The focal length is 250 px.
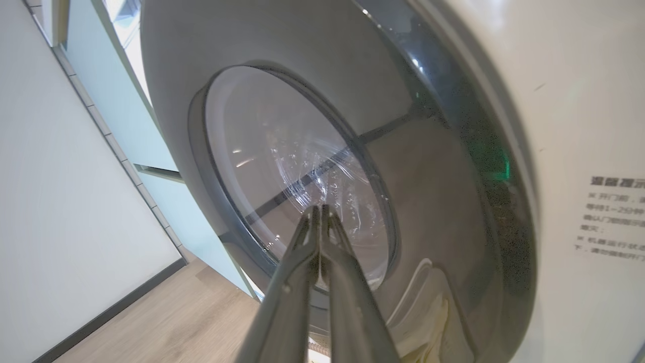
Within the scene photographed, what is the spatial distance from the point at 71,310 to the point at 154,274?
11.21 inches

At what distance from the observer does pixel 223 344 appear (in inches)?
27.03

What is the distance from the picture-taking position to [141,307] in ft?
2.905

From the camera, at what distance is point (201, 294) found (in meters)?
0.888

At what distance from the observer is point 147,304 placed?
892 millimetres

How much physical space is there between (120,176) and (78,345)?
1.925 feet

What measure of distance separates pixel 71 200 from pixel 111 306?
444mm

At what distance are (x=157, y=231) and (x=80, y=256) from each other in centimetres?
25.4

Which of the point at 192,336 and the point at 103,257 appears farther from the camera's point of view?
the point at 103,257

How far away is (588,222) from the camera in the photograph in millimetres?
107

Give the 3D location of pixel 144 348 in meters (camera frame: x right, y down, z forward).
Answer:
(-0.541, 0.512, 0.731)

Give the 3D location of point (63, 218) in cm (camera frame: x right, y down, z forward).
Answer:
(-86.2, 12.2, 78.8)

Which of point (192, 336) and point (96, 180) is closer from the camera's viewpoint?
point (192, 336)

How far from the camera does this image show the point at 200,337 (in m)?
0.724

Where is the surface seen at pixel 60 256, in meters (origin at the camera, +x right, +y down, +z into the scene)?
(-0.893, 0.258, 0.801)

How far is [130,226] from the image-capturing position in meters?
0.937

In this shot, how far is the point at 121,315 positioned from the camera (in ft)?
2.842

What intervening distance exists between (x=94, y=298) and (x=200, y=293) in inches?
16.51

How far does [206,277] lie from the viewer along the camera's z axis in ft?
3.182

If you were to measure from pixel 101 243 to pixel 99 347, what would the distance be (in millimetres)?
344
